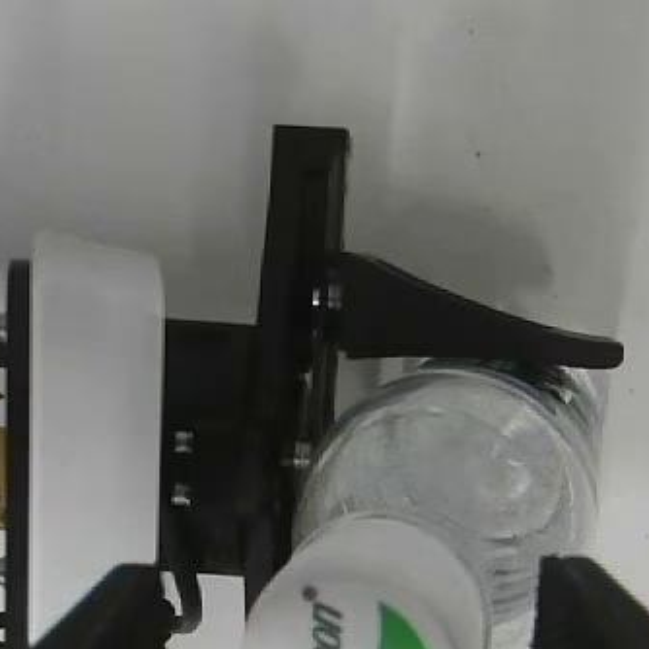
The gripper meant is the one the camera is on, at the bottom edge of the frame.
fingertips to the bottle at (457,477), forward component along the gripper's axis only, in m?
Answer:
0.05 m.
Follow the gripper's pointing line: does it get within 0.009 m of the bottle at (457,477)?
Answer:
No.
